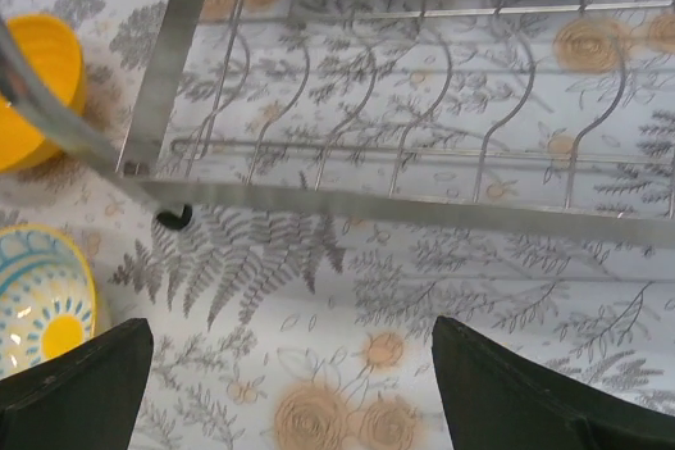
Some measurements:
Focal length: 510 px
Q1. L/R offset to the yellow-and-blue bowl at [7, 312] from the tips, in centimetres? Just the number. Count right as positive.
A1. -18.5

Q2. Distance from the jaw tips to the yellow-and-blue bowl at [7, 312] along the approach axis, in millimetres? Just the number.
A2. 103

